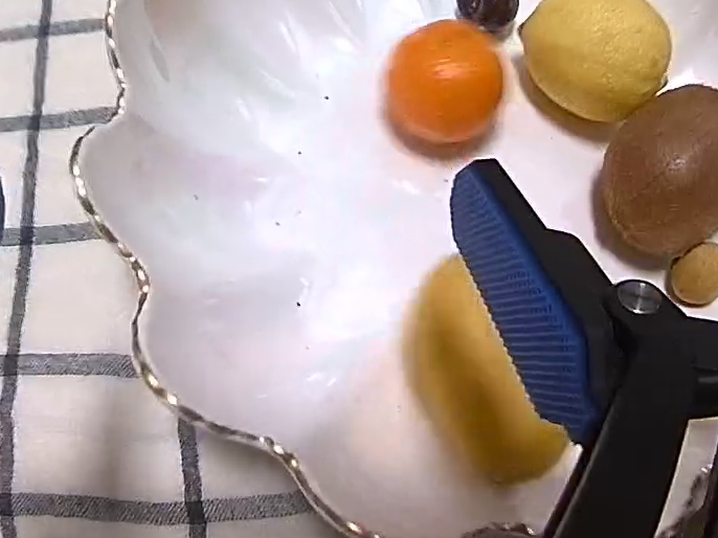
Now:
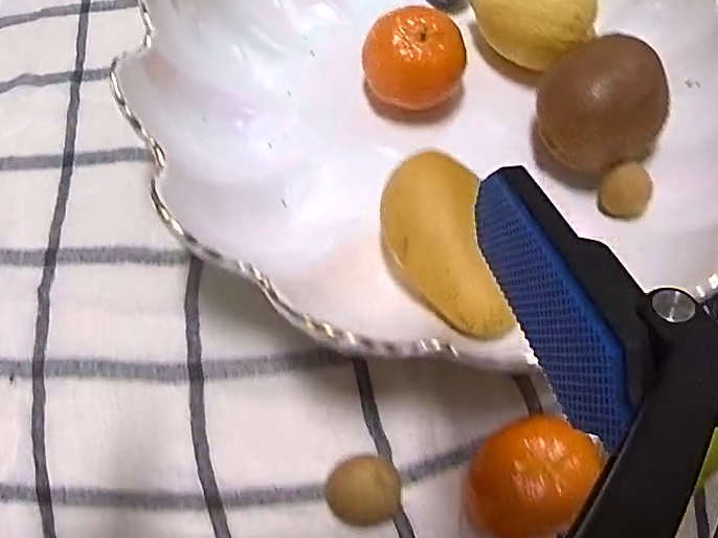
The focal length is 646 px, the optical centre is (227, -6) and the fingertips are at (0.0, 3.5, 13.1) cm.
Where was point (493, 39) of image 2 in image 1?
[546, 82]
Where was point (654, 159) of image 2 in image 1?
out of view
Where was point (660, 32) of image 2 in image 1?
out of view
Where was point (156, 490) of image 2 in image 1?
out of view
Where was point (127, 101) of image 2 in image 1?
[94, 202]
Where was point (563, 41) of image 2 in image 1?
[636, 93]
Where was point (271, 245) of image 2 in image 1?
[284, 376]
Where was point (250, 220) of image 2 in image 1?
[258, 340]
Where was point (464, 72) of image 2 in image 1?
[502, 105]
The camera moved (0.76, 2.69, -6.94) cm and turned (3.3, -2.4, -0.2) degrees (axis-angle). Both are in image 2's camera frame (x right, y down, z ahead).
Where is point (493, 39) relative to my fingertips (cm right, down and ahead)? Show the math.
In image 1: (546, 82)
Lens distortion: too large to triangulate
Estimated depth ~ 28.6 cm
Right of the camera ~ 12.5 cm
Down from the camera ~ 2.1 cm
Offset = (right, down, depth) - fingertips = (12.5, 2.1, 28.6) - (0.0, 3.5, 13.1) = (12.5, -1.4, 15.5) cm
Between the fingers? no
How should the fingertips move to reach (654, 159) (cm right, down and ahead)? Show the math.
In image 1: out of view, so can't triangulate
Estimated depth ~ 23.7 cm
Right of the camera ~ 19.2 cm
Down from the camera ~ 7.4 cm
Offset = (right, down, depth) - fingertips = (19.2, 7.4, 23.7) - (0.0, 3.5, 13.1) = (19.2, 3.9, 10.6) cm
Between the fingers? no
